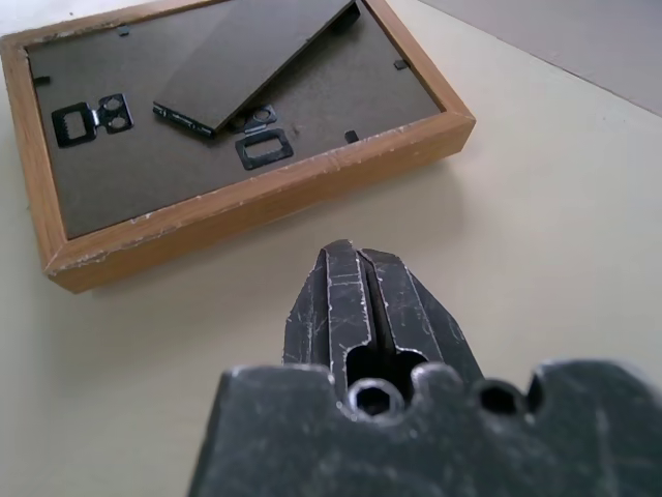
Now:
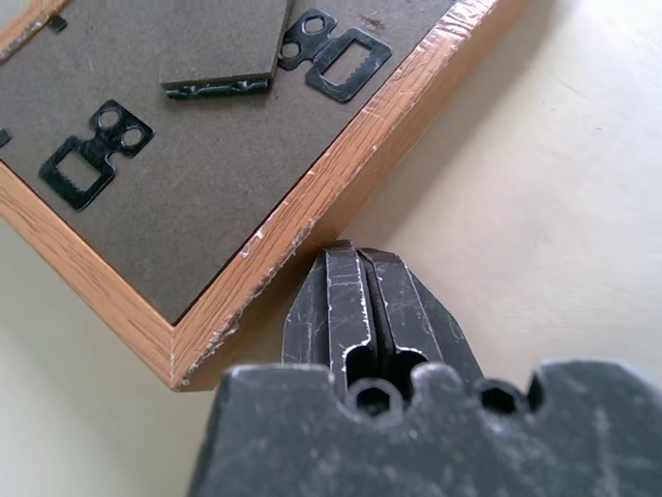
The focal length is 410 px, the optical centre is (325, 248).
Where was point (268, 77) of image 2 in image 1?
moved
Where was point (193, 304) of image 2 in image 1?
moved
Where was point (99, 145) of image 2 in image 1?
moved
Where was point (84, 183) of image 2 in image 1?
moved
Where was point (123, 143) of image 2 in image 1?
moved
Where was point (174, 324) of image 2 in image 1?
moved
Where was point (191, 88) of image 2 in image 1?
moved
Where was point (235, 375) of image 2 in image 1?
on the gripper
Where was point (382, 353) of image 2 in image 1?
on the gripper
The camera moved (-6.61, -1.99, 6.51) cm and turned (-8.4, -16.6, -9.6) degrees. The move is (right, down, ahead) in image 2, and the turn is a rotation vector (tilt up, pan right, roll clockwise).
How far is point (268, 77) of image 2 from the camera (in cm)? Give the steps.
Same point in image 1: it moved, so can't triangulate
Estimated depth ≈ 10.9 cm
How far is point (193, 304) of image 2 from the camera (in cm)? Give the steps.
Same point in image 1: it moved, so can't triangulate
Estimated depth ≈ 9.3 cm
